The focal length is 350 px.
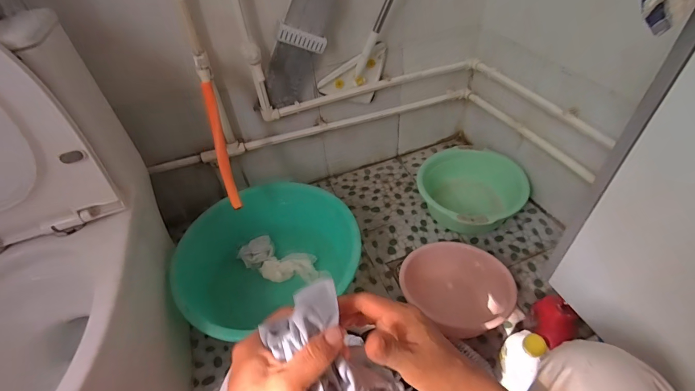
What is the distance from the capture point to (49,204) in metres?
0.625

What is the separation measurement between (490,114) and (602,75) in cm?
37.4

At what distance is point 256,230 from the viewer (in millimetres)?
1034

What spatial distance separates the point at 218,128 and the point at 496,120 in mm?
828

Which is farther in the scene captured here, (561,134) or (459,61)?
(459,61)

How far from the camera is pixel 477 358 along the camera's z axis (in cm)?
75.8

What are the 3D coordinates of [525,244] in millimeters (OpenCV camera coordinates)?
(506, 140, 989)

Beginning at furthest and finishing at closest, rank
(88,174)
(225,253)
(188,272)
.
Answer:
1. (225,253)
2. (188,272)
3. (88,174)

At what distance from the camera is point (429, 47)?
3.426 ft

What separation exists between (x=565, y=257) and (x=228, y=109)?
840 millimetres

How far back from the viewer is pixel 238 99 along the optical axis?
0.945m

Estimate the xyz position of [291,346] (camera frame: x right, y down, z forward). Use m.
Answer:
(-0.044, 0.120, 0.276)

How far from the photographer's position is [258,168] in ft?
3.668

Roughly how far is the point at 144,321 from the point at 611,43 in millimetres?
1099

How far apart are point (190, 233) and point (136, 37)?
20.24 inches

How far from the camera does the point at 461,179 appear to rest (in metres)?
1.045

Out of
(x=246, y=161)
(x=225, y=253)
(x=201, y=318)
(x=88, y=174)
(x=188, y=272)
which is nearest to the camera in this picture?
(x=88, y=174)

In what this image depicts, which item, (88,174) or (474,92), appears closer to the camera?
(88,174)

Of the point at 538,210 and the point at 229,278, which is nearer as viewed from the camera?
the point at 229,278

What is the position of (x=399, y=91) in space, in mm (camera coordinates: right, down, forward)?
(165, -328, 1096)

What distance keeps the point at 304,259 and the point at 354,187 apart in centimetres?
34.1

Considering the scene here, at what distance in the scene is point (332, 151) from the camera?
1169 mm

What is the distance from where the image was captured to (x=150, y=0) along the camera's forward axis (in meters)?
0.873
